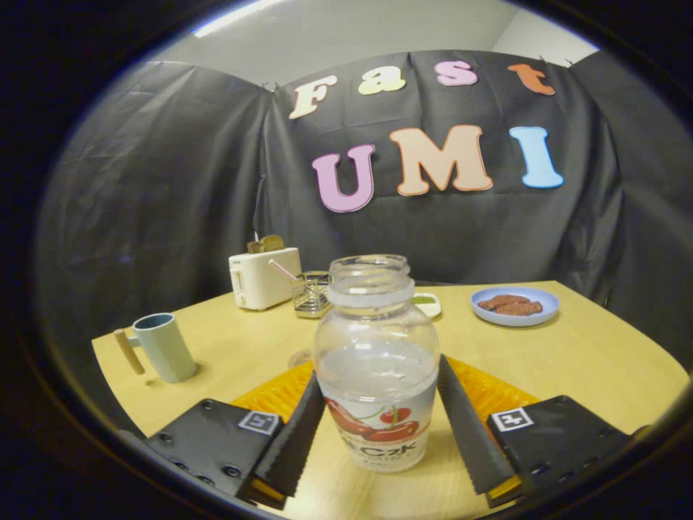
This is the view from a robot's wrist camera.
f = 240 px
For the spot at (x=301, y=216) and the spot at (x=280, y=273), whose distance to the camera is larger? the spot at (x=301, y=216)
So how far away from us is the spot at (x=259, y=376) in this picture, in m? 0.300 meters
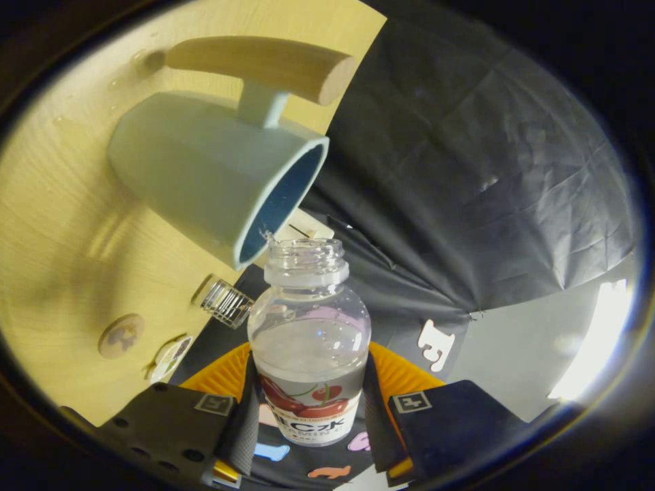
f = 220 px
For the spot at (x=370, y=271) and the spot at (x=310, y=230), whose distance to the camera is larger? the spot at (x=370, y=271)
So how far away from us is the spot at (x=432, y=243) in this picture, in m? 1.032 meters
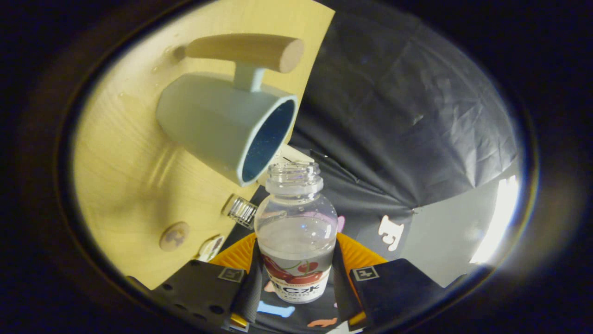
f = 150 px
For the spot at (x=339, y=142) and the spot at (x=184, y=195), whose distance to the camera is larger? the spot at (x=339, y=142)
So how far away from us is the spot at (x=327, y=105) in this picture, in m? 0.801 meters
